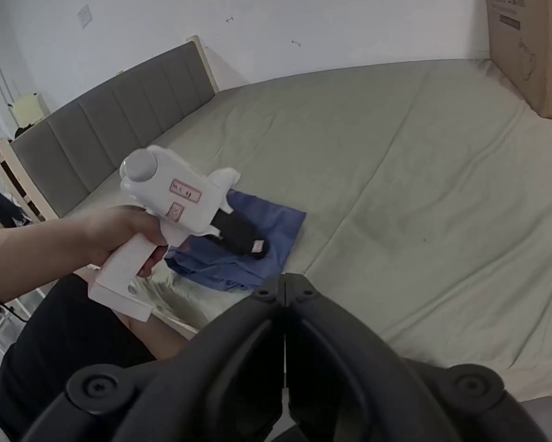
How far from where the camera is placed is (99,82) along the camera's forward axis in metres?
1.88

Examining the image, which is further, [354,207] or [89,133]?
[89,133]

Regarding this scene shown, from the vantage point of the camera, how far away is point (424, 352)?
0.26m

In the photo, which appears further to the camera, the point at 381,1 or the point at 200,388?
the point at 381,1

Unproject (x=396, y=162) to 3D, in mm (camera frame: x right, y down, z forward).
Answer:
(245, -112, 498)

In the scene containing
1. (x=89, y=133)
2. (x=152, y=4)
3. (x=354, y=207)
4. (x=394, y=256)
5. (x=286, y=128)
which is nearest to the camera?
(x=394, y=256)

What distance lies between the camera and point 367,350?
0.07 m

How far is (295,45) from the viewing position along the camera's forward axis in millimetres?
1113

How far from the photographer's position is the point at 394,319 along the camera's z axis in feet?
0.98

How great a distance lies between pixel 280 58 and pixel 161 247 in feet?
4.06

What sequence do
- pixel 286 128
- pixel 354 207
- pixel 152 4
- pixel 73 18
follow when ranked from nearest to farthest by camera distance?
pixel 354 207, pixel 286 128, pixel 152 4, pixel 73 18

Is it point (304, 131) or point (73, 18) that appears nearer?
point (304, 131)

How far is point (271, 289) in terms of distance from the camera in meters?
0.10

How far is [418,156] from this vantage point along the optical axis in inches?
19.14

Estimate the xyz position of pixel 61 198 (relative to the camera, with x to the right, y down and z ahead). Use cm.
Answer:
(-81.4, -4.1, 80.9)

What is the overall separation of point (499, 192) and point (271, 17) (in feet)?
4.09

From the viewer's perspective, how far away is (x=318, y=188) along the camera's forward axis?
520 millimetres

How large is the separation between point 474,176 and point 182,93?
1.34 meters

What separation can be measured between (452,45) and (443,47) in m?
0.04

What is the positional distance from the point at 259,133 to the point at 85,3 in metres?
2.08

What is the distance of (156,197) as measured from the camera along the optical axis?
28.0 cm

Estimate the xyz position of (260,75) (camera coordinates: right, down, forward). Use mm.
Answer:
(-89, -793, 1314)

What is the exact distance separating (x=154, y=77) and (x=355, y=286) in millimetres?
1260
